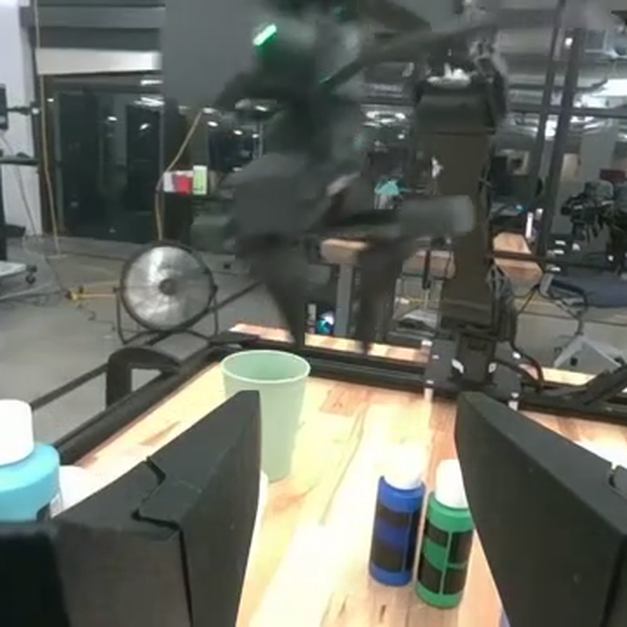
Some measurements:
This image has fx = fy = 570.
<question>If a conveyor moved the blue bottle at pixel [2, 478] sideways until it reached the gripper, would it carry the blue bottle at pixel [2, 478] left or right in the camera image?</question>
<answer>right</answer>
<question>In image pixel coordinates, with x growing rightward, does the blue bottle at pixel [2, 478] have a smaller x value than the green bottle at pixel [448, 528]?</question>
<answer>yes</answer>
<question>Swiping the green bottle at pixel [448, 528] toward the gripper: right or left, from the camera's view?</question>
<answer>left</answer>
